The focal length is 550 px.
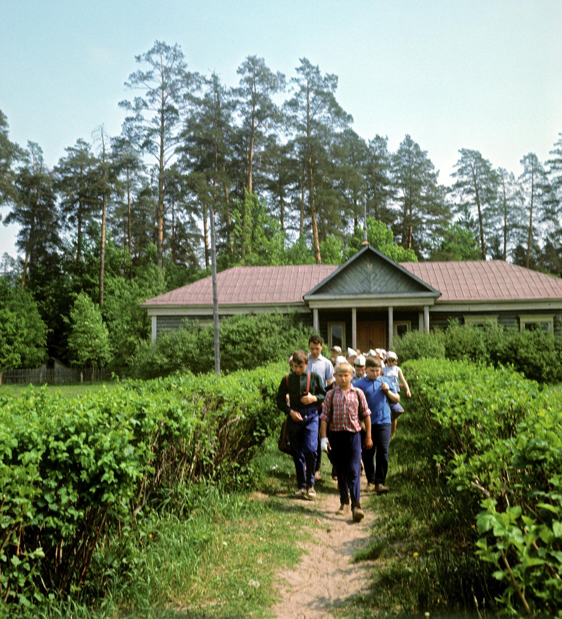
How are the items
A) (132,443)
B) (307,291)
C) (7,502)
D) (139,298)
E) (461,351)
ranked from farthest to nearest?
(139,298) → (307,291) → (461,351) → (132,443) → (7,502)

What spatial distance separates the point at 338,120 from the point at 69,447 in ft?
131

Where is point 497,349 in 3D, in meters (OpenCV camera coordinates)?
(7.33, 1.34, 18.69)

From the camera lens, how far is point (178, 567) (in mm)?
4031

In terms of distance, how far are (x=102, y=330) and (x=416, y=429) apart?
3038 cm

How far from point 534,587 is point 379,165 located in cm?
4793

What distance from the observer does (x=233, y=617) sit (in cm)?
361

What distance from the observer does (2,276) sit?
4153 cm

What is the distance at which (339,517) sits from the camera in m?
5.96

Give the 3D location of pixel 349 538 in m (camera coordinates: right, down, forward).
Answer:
(0.67, 2.22, 5.36)

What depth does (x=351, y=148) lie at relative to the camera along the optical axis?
4756cm

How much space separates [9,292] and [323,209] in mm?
22711

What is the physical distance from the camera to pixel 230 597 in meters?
3.86

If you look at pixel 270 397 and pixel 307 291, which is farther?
pixel 307 291

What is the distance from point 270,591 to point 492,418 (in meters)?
2.15

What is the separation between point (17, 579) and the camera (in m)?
3.07

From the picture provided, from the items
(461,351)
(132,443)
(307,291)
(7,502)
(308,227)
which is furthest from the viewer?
(308,227)

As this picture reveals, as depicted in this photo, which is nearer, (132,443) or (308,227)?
(132,443)

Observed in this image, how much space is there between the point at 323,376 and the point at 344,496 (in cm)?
195

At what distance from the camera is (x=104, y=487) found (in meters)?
3.39

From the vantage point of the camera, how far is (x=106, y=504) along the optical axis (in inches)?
138

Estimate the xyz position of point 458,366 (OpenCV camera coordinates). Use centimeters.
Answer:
(326, 104, 1016)

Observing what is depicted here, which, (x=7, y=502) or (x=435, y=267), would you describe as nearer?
(x=7, y=502)
